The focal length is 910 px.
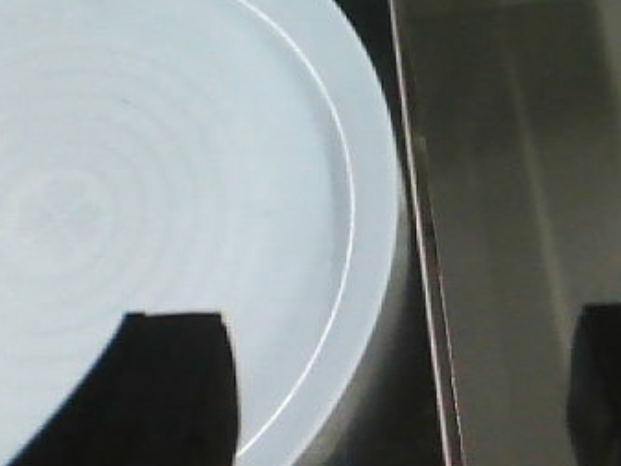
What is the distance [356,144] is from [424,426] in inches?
2.86

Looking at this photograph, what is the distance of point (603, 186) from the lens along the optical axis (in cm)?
107.3

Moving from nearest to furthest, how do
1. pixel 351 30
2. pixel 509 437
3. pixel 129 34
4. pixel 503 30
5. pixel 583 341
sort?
pixel 583 341, pixel 351 30, pixel 129 34, pixel 509 437, pixel 503 30

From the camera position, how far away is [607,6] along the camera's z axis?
113.4 cm

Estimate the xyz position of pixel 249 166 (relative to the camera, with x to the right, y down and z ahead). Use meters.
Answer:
(-0.016, -0.018, 0.252)

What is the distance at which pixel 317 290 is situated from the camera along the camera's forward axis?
0.240m

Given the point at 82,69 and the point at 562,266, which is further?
the point at 562,266

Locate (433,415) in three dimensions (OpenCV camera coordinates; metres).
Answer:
(0.031, 0.045, 0.233)

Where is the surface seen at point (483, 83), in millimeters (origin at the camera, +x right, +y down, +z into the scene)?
(220, -188, 1140)

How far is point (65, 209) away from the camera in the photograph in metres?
0.259

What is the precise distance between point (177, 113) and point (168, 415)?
17.3 cm

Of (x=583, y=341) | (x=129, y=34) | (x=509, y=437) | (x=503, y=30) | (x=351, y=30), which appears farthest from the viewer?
(x=503, y=30)

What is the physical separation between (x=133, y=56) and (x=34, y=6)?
0.035 metres

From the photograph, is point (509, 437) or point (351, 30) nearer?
point (351, 30)

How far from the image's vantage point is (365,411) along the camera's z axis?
0.236 m

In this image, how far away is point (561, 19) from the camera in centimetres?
114.3

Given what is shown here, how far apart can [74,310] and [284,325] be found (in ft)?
0.185

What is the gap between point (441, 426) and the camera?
23.2 cm

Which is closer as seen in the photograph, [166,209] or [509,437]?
[166,209]

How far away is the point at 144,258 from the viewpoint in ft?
0.826

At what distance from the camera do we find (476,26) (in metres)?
1.164

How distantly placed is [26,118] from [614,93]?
96.1 centimetres

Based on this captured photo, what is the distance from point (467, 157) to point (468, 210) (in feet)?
0.228
